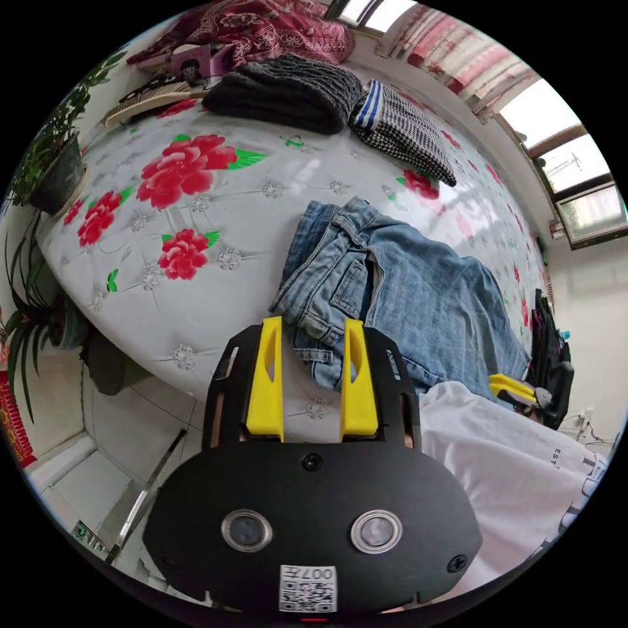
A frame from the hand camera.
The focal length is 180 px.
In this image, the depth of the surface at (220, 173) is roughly 25.4 centimetres.
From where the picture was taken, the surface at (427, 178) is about 41.1 centimetres away.
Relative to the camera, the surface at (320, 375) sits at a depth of 22.8 centimetres.
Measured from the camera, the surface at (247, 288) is 25.3 centimetres away.
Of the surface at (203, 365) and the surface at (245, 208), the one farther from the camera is the surface at (245, 208).
